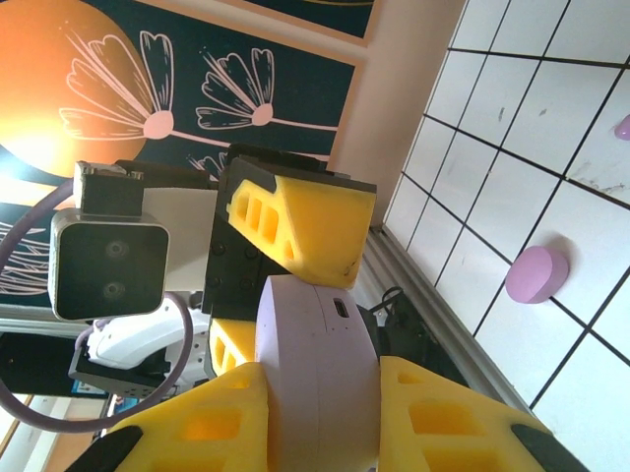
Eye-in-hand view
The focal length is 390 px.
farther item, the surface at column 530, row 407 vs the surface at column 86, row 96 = surface at column 86, row 96
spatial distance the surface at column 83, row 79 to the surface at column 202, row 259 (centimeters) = 56
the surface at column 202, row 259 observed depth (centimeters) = 19
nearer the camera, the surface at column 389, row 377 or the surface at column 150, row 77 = surface at column 389, row 377
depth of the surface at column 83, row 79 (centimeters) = 58
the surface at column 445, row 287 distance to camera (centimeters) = 51
